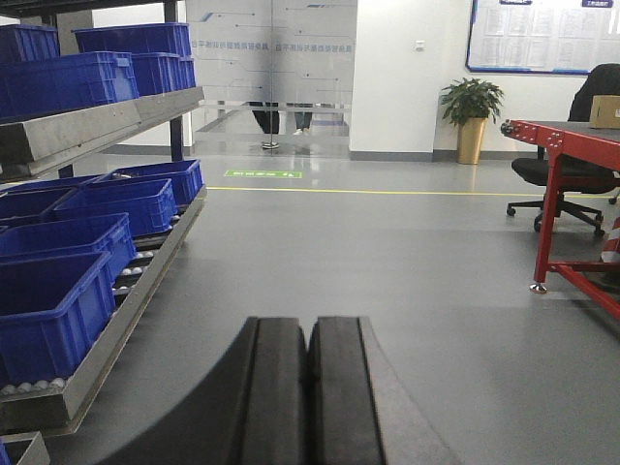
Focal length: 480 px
Operator: Locate the package and estimate the distance from the camera (m).
Robot: (605,110), 2.2 m
